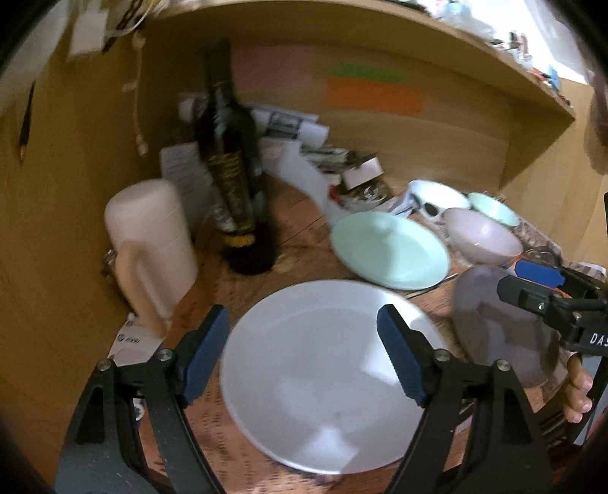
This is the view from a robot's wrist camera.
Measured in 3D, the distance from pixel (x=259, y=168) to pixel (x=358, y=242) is 18.6 cm.
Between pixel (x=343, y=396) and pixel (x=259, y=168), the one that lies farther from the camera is pixel (x=259, y=168).
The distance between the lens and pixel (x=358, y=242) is 35.0 cm.
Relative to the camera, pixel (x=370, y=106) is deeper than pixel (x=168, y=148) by 15.7 cm.
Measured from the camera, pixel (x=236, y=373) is 16.4 cm away.
